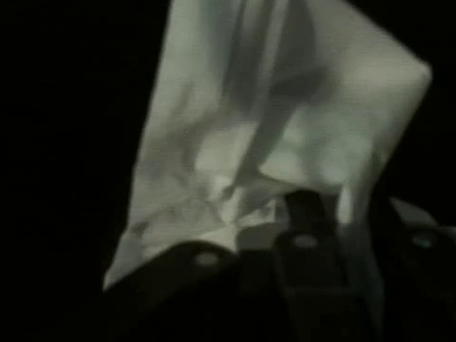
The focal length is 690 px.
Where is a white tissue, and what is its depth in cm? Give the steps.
Position in the image: (288, 93)
Opposite edges: (148, 117), (380, 171)
Apparent size = √((380 - 148)² + (171 - 117)²) = 238 px
Real size ≈ 5.5 cm
Depth = focal length · real size / apparent size = 690 · 5.5 / 238 = 15.9 cm
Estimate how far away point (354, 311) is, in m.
0.100
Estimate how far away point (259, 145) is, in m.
0.163
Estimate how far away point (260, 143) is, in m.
0.163
